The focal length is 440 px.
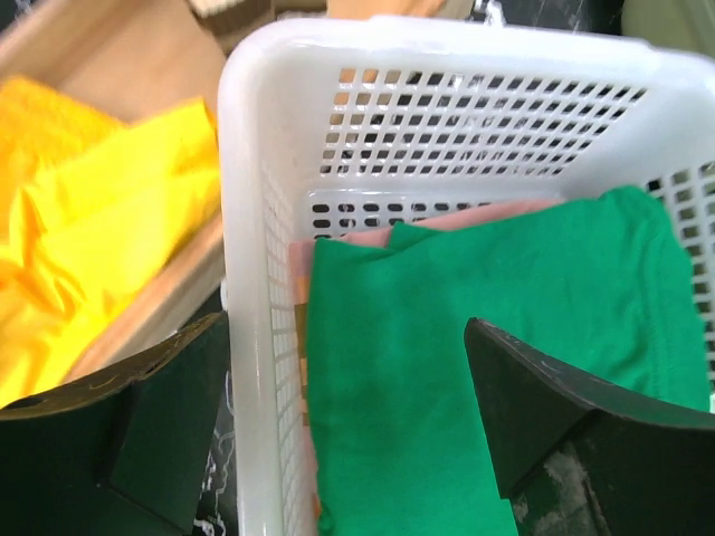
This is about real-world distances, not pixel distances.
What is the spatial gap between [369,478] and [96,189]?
233 millimetres

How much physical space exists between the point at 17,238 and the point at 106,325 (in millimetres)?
71

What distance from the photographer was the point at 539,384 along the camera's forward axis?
95mm

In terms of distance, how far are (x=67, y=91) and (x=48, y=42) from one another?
0.036m

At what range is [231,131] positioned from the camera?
0.514 feet

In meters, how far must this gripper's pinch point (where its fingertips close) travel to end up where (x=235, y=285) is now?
0.043

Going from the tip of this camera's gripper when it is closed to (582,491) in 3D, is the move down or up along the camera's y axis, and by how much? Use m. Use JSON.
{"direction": "down", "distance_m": 0.020}

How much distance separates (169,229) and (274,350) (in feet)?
0.493

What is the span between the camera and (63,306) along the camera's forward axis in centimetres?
26.8

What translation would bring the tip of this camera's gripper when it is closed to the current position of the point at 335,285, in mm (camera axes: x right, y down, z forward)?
(-12, -12, 102)

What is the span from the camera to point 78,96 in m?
0.359

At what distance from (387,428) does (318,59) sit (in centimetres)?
18.6

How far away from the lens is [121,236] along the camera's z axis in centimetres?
26.3

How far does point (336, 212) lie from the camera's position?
0.272m

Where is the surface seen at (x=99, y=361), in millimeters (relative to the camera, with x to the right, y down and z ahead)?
(-165, 57, 275)

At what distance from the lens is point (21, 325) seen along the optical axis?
0.253 meters

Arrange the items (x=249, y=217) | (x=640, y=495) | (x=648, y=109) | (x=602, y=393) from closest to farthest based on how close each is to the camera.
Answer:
1. (x=640, y=495)
2. (x=602, y=393)
3. (x=249, y=217)
4. (x=648, y=109)

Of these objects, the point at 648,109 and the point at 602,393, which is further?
the point at 648,109

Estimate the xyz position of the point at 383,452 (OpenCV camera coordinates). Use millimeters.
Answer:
(13, 99, 237)

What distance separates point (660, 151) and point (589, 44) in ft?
0.337

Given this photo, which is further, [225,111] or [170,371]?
[225,111]

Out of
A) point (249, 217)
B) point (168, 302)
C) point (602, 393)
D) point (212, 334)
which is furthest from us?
point (168, 302)

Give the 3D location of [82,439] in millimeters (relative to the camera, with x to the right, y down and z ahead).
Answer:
(-42, 25, 65)

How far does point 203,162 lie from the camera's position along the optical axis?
10.37 inches

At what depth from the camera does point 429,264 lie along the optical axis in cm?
25.7

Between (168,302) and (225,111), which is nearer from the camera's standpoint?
(225,111)

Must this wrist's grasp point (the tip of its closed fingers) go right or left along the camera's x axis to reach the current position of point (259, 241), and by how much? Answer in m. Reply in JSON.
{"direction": "left", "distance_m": 0.033}
